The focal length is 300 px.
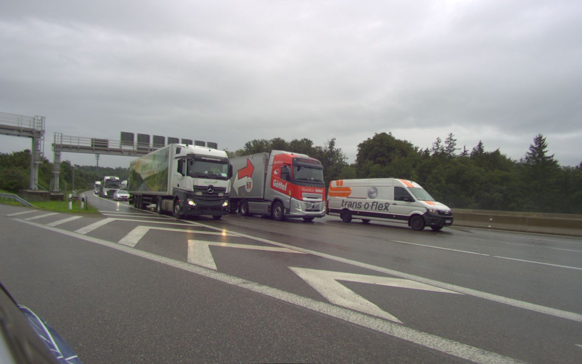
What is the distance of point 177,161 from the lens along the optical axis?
1603cm

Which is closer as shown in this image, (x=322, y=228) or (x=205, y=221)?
(x=322, y=228)

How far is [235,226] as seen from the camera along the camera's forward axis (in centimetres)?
1180

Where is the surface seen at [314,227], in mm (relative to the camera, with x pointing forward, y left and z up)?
(12385, -1134, -1832)

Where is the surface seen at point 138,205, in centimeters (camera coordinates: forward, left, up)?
(2336, 1141, -185)

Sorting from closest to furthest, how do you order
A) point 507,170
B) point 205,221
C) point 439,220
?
1. point 205,221
2. point 439,220
3. point 507,170

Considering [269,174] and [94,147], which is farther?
[94,147]

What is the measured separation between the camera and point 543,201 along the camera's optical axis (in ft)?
229

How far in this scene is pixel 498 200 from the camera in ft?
236

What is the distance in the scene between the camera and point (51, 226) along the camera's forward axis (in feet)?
34.4

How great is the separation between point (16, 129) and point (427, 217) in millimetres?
32956

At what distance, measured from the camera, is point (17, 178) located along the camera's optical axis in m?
40.3

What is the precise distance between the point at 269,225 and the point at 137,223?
203 inches

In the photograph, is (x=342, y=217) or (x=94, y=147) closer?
(x=342, y=217)

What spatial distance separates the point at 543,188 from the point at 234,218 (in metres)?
82.1

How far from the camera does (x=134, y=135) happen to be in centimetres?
3969

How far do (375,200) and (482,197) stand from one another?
253 ft

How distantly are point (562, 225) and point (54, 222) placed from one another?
2337cm

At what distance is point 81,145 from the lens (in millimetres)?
35146

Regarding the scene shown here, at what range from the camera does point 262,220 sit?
14697 mm

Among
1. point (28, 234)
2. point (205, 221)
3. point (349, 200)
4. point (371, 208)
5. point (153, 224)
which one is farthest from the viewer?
point (349, 200)

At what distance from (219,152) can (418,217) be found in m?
10.5

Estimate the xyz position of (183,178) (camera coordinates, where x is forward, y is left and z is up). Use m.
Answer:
(15.00, 5.11, 0.11)
